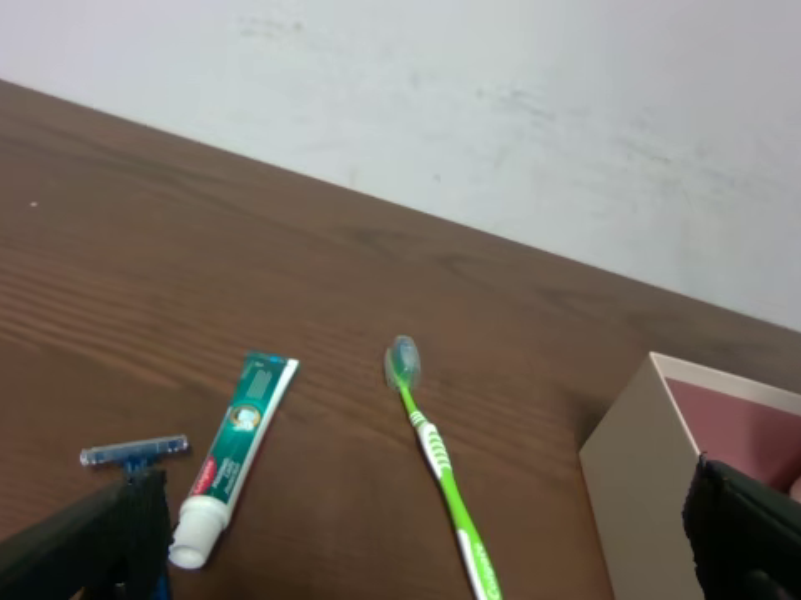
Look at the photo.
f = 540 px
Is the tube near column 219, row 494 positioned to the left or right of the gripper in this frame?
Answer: Left
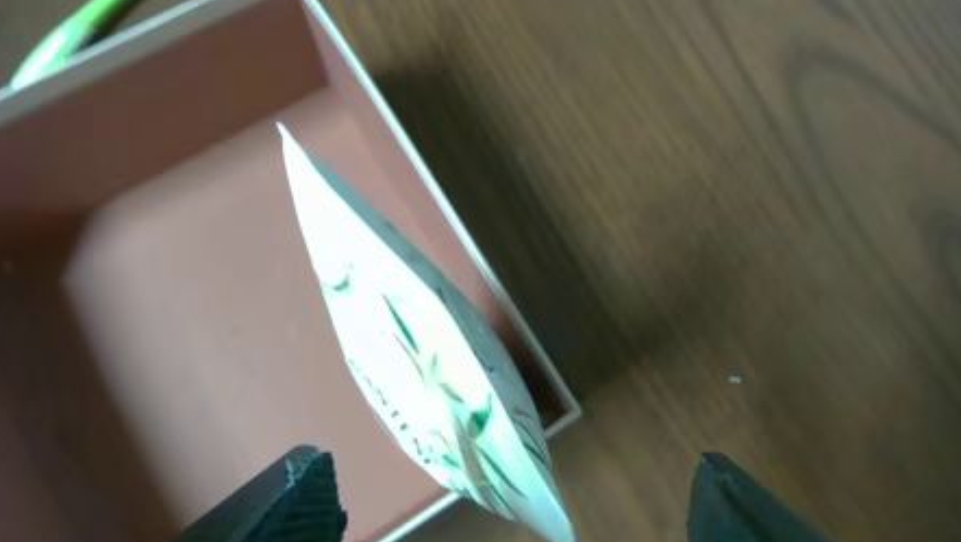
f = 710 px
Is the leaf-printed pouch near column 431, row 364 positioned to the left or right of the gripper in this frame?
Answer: Left
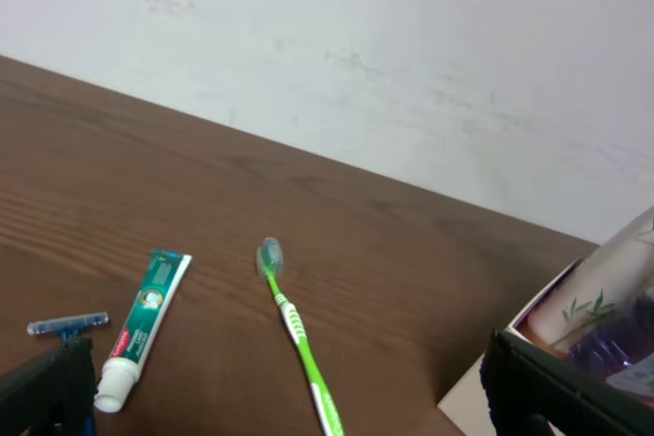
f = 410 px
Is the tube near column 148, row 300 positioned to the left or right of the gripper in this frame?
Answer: Left
